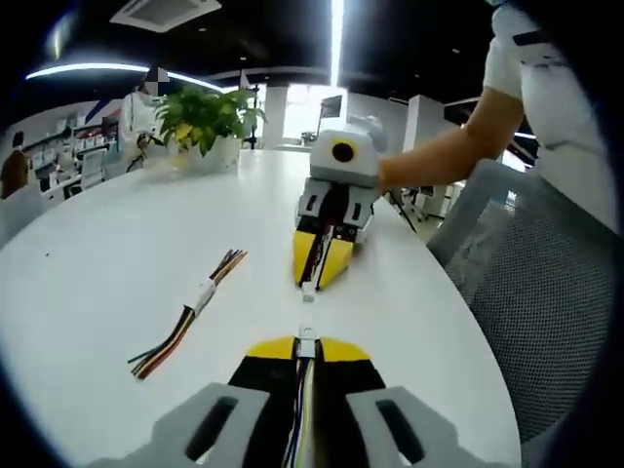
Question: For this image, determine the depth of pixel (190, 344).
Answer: 10.5 cm

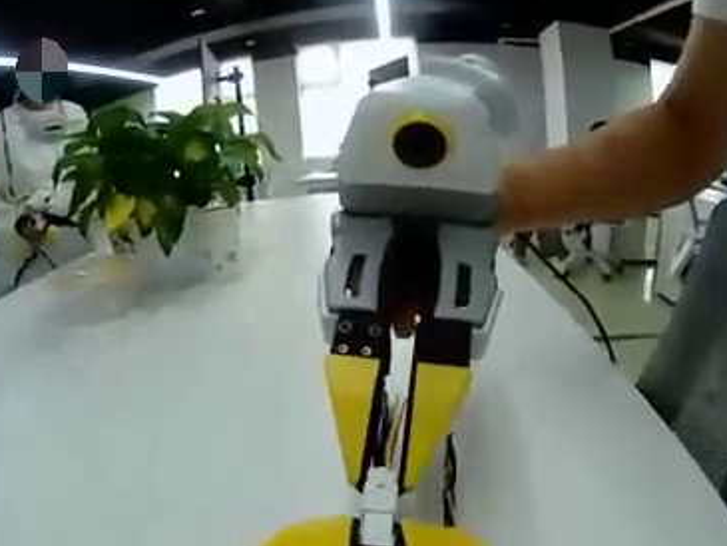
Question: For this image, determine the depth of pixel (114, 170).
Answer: 54.2 cm

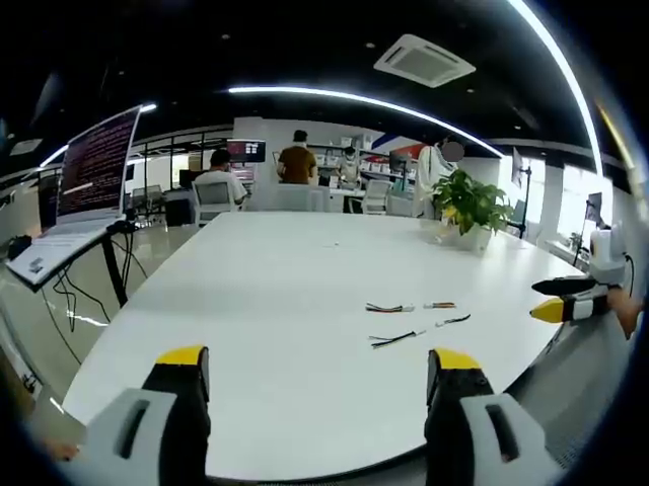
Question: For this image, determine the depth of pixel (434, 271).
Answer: 52.8 cm

